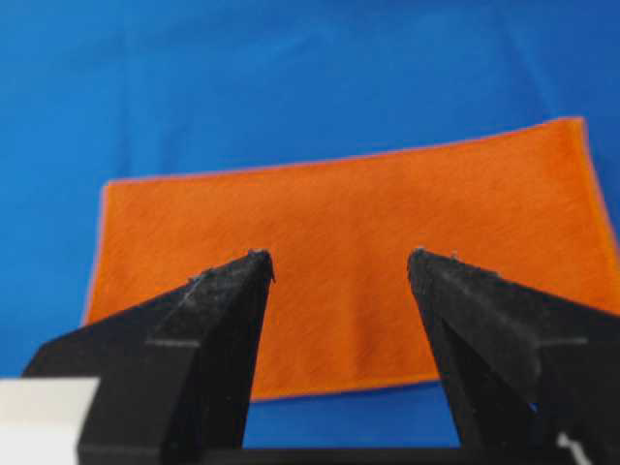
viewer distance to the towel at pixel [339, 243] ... 36 cm
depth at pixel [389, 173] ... 39 cm
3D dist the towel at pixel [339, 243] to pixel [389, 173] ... 6 cm
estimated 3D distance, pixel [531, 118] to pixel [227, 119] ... 20 cm
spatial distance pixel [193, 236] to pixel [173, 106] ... 13 cm
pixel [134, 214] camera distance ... 39 cm
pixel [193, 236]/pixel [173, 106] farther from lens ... pixel [173, 106]
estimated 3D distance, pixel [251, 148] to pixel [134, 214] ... 9 cm
